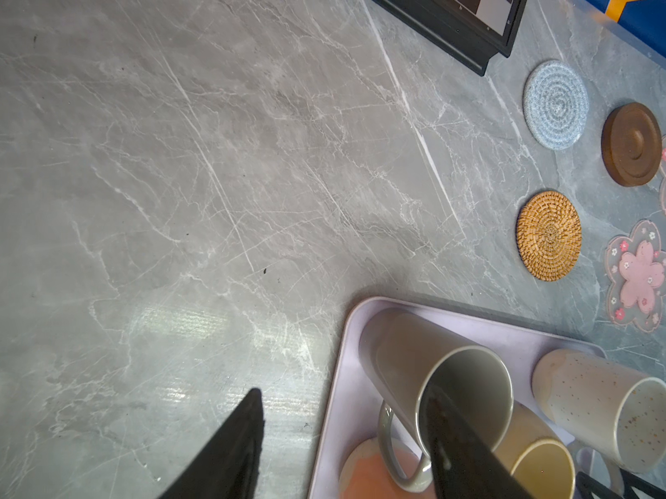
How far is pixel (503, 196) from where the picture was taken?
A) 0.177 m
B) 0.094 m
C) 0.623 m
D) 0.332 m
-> D
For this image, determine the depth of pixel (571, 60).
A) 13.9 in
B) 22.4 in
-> A
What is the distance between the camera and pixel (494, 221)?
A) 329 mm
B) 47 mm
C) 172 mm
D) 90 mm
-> A
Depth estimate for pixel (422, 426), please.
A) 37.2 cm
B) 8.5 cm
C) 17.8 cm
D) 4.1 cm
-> C
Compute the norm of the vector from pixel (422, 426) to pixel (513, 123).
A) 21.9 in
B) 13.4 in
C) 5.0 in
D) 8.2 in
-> B
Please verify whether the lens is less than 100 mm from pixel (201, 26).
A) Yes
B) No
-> B
